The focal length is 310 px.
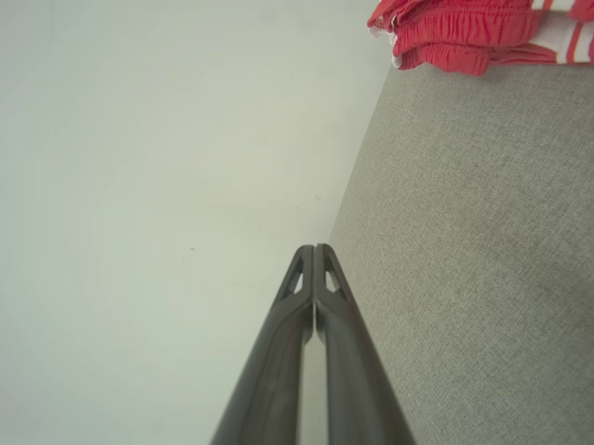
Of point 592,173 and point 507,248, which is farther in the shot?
point 507,248

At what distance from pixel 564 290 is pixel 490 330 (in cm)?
4.8

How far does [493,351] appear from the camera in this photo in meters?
0.16

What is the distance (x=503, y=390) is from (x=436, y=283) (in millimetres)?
84

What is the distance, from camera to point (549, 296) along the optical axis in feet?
0.45

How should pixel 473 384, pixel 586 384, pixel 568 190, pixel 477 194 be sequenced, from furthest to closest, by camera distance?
pixel 477 194 > pixel 473 384 > pixel 568 190 > pixel 586 384

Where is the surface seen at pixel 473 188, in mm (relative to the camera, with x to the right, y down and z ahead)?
(123, -24, 201)

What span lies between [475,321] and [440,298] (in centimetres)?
3.6

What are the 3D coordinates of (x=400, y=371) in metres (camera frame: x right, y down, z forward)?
(0.085, 0.123, 0.233)

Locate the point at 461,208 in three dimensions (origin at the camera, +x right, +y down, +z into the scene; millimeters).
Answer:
(119, -10, 208)

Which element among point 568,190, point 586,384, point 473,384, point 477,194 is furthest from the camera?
point 477,194

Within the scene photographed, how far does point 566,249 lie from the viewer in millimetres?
134

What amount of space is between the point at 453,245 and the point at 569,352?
3.89 inches

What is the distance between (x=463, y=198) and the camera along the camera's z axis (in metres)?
0.21

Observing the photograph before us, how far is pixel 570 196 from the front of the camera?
0.14 meters

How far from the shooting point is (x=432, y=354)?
203 millimetres

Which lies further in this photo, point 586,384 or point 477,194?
point 477,194

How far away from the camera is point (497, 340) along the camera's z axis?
0.16 metres

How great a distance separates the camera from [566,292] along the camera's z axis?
0.422 feet

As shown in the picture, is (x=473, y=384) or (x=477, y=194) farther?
(x=477, y=194)

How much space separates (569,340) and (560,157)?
94 mm

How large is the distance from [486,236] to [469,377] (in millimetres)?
89

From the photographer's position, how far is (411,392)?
214 millimetres
